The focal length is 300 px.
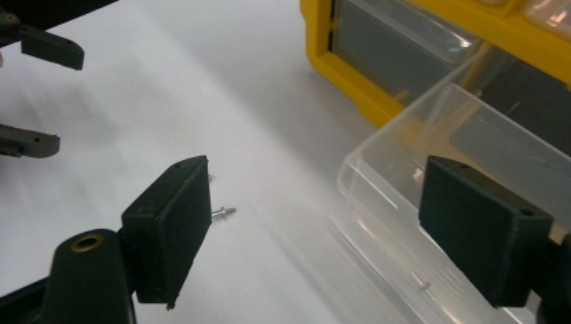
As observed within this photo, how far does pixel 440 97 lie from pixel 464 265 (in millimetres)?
106

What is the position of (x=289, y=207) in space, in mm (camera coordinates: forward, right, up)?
(226, 3, -34)

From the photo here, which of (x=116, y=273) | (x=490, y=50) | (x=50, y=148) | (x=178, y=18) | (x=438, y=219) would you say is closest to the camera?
(x=116, y=273)

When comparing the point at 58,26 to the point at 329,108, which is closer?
the point at 329,108

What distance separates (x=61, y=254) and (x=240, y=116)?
0.220 m

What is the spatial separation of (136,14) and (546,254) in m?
0.423

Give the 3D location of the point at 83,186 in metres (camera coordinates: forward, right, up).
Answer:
(0.244, -0.166, -0.020)

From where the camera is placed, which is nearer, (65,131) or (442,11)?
(442,11)

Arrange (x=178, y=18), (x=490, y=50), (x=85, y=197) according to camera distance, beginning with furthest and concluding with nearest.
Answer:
(x=178, y=18) > (x=85, y=197) > (x=490, y=50)

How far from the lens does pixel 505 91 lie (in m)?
0.238

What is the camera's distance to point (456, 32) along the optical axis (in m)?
0.165

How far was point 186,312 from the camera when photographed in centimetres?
19.4

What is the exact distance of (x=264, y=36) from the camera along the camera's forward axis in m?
0.326

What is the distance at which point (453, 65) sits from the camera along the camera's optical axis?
17.7cm

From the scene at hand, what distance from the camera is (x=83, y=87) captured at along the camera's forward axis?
0.983 feet

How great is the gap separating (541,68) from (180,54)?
30.1 centimetres

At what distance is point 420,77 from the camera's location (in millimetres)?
208

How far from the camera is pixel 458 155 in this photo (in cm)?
17.9

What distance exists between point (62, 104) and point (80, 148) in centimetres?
6.3

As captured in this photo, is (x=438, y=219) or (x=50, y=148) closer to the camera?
(x=438, y=219)

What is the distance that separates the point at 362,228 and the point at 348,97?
12.5cm

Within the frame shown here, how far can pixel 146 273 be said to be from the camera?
2.68 inches

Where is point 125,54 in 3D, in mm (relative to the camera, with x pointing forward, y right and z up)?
(321, -172, 116)
